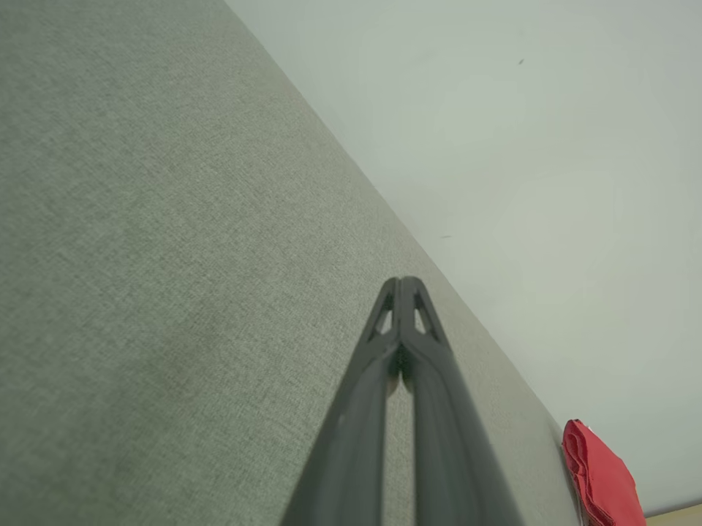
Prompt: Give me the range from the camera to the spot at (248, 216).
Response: 8.2 inches

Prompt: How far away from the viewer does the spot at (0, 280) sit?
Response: 4.7 inches

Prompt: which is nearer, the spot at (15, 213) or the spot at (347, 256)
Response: the spot at (15, 213)

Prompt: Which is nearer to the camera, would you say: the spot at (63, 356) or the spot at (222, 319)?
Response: the spot at (63, 356)

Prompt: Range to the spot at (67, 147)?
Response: 6.0 inches

